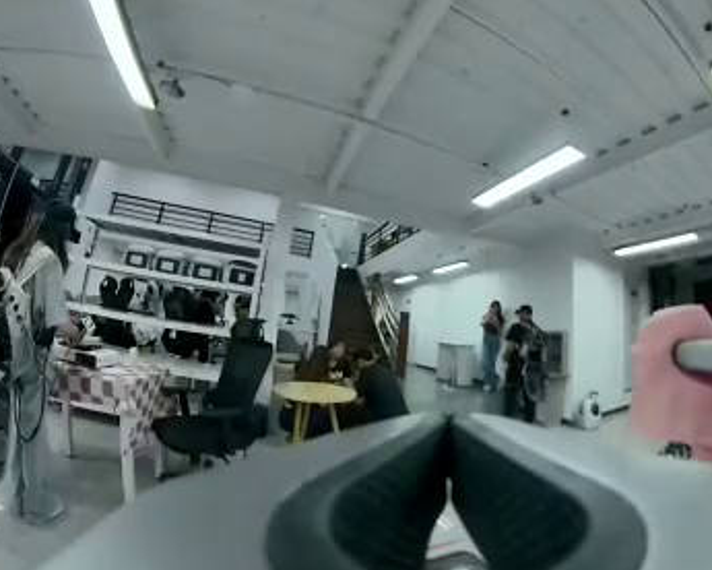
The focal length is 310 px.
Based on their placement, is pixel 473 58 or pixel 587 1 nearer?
pixel 587 1

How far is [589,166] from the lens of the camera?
218.0 centimetres

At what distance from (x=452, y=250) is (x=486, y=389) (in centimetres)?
229.8

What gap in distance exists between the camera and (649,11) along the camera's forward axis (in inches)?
31.23

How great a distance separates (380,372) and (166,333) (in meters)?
2.86

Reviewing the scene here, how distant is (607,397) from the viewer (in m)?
3.56

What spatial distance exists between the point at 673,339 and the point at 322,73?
245.8 centimetres

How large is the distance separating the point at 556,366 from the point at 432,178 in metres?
3.04

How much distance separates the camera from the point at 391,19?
1.45 m

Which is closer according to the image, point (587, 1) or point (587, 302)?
point (587, 1)

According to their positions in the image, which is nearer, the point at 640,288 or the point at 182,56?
the point at 182,56

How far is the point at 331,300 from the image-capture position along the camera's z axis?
5.43 metres

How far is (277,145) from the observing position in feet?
10.11

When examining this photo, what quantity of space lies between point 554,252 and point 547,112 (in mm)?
2610

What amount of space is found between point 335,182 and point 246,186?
1.07 meters

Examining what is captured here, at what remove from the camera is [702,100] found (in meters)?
1.09

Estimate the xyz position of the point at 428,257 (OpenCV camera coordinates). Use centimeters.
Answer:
(120.2, -46.8, 513.2)

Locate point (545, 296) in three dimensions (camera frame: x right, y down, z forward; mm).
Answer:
(2703, 202, 3923)

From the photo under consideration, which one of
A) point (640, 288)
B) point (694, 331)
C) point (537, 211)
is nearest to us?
point (694, 331)

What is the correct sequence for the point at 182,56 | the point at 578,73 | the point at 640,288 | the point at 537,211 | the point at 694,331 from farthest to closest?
the point at 640,288
the point at 537,211
the point at 182,56
the point at 578,73
the point at 694,331

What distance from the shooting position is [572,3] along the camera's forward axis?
97.7 cm

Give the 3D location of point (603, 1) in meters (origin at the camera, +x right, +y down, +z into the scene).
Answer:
(1.165, -1.487, 0.882)

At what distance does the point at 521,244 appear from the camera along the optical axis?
443.6 cm
